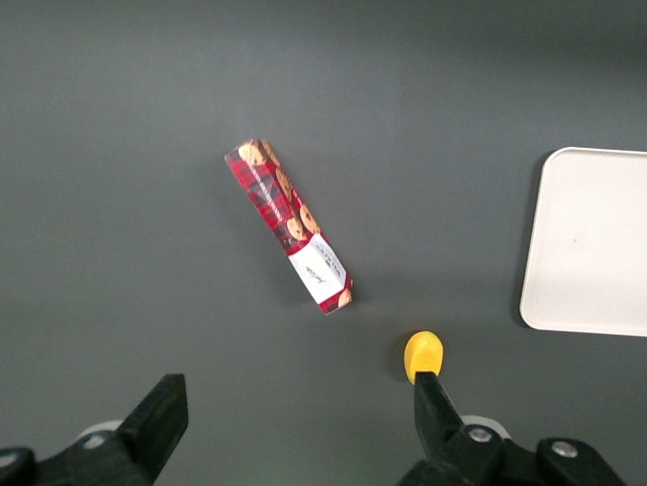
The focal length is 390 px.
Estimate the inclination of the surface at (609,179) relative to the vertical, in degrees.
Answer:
89 deg.
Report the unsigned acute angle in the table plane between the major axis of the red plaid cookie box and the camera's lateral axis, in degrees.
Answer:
59 deg.
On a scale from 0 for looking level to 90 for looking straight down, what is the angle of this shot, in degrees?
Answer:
80 deg.
